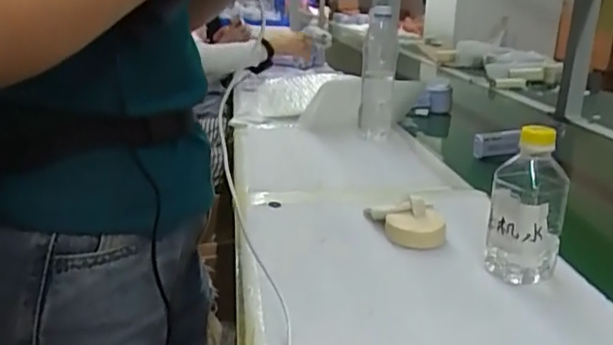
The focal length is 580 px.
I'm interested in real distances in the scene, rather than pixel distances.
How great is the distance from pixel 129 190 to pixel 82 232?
1.86 inches

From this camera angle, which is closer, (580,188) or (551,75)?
(580,188)

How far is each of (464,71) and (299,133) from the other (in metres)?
1.08

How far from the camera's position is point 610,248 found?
122.1 centimetres

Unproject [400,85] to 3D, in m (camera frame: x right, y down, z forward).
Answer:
(0.179, -0.167, 1.109)

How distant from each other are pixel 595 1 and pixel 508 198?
2.661 feet

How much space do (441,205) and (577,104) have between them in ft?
2.15

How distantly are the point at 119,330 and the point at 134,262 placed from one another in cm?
5.4

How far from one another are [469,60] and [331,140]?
1.09 metres

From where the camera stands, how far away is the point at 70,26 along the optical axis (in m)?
0.36

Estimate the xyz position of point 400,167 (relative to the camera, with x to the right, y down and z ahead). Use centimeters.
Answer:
(17.1, -0.9, 105.6)

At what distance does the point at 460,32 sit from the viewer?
2.49 m

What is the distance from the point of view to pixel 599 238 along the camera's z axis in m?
1.20

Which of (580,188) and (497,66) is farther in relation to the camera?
(497,66)

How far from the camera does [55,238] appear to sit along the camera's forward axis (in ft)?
1.38

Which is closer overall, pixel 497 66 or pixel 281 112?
pixel 281 112

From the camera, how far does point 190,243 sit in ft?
1.74

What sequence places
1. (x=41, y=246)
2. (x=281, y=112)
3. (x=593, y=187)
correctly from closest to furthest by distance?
(x=41, y=246)
(x=593, y=187)
(x=281, y=112)

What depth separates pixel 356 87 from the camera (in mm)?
1128

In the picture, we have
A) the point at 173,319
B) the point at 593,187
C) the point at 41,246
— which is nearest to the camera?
the point at 41,246

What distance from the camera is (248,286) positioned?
0.53m

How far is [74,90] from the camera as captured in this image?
428 millimetres

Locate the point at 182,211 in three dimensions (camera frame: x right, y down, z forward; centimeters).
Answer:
(-11.0, 3.5, 51.3)
